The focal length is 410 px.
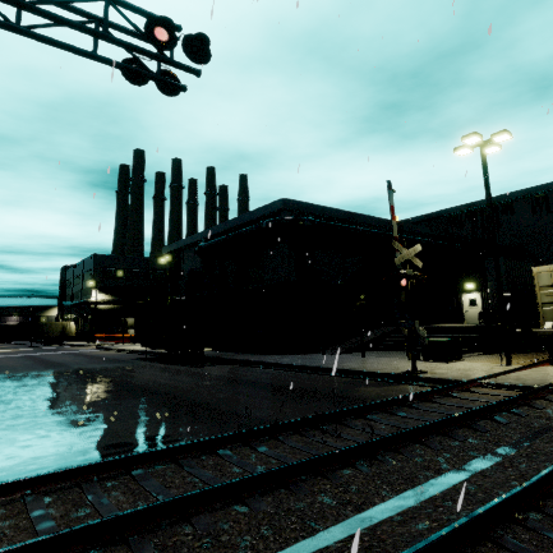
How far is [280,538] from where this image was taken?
471cm

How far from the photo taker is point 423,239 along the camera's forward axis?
121ft

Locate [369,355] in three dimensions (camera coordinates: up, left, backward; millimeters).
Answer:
(-4638, -5665, -24635)

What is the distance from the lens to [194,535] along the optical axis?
471 cm

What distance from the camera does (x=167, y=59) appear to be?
8.69 m

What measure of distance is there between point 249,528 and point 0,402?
43.8 ft

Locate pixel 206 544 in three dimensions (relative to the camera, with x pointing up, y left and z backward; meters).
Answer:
(-2.78, 0.71, -4.57)

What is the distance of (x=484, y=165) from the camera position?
17440 millimetres

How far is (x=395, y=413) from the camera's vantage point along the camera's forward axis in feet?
32.2

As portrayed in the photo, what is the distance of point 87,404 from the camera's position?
13722mm

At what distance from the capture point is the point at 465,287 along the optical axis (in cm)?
3252

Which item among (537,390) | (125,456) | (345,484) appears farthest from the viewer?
(537,390)

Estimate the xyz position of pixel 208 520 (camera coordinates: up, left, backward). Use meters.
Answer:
(-2.75, 0.75, -4.94)

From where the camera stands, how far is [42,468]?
7622mm

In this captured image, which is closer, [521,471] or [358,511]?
[358,511]

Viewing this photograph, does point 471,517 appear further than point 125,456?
No

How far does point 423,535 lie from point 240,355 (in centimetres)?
2404

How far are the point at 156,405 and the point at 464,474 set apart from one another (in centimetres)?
933

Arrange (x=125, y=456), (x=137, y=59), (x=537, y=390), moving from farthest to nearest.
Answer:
(x=537, y=390), (x=137, y=59), (x=125, y=456)

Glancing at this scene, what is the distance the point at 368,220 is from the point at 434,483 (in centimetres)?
2885

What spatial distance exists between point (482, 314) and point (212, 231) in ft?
74.5

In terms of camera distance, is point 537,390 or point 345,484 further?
point 537,390

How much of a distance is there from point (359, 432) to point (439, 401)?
352cm
